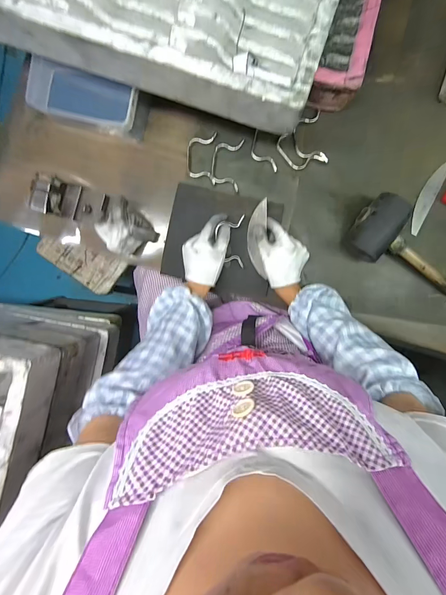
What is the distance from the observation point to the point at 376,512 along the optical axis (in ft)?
0.637

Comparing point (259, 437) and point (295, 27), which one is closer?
point (259, 437)

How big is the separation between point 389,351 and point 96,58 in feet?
1.944

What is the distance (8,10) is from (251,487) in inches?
24.00

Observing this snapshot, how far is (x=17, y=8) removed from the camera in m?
0.366

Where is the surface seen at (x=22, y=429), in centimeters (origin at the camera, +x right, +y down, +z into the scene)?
(-29.6, 19.0, 48.5)

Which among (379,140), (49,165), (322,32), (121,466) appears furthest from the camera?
(49,165)

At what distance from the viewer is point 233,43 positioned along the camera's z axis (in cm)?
38.0

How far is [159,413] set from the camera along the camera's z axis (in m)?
0.284

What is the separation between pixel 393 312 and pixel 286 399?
420 millimetres

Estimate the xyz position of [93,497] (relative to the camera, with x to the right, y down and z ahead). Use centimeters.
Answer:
(-9.5, 14.7, 24.5)

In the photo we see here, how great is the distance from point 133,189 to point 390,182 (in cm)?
48.3

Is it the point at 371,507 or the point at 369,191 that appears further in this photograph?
the point at 369,191

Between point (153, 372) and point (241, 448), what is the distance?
0.233 metres

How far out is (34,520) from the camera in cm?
24.9

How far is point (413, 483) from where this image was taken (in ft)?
0.674

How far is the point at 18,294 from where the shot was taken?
1397mm

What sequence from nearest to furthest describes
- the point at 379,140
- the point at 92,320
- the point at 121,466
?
the point at 121,466
the point at 379,140
the point at 92,320

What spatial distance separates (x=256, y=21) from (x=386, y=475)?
0.549m

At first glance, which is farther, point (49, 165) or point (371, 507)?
point (49, 165)

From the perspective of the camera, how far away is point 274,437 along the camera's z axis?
0.224 meters

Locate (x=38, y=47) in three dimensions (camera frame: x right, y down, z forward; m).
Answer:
(-0.270, -0.370, 0.415)

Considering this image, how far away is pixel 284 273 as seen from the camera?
0.502 metres
